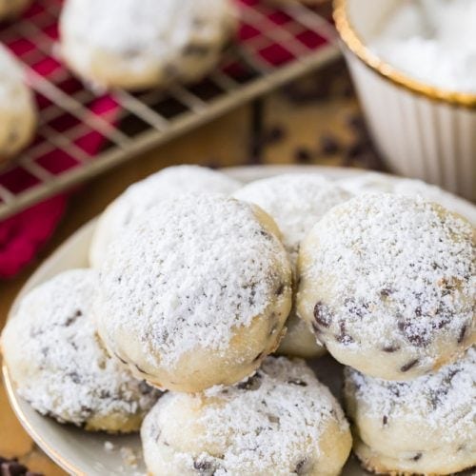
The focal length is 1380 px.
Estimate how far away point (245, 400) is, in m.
0.292
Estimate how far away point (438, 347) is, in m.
0.279
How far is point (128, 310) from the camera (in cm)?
28.5
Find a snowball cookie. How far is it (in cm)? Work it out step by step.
Position in the image: (195, 292)
Edge pixels: (130, 366), (266, 214)
Apparent size = √((266 − 130)² + (366 − 214)²) = 204 px
Real size ≈ 4.2 cm
Distance = focal length × real size ÷ apparent size = 1380 × 4.2 ÷ 204 = 28.4 cm
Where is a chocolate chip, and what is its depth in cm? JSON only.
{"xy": [413, 334], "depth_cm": 27.8}
